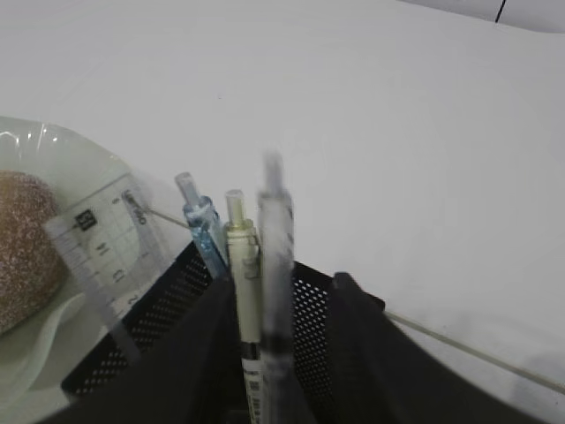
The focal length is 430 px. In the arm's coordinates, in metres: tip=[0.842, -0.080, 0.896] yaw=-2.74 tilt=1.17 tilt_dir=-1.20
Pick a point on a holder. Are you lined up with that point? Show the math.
Holder: at (311, 305)
Where the gripper would land if lowered straight down: (260, 423)
Gap right in the picture ≈ 0.014 m
Gap up in the picture ≈ 0.013 m
Picture right, in the arm's axes = (cos(yaw), sin(yaw)) = (cos(-2.74), sin(-2.74)) = (-0.920, -0.391)
Picture up, in the arm's axes = (-sin(yaw), cos(yaw)) = (0.391, -0.920)
Move = gap right × picture right + gap up × picture up = 0.014 × (-0.920, -0.391) + 0.013 × (0.391, -0.920) = (-0.008, -0.017) m
Target = tip + move = (0.842, -0.080) + (-0.008, -0.017) = (0.834, -0.097) m
Length of the move = √((-0.008)² + (-0.017)²) = 0.019 m
Lined up (within 0.02 m)? 0.019 < 0.02, so yes
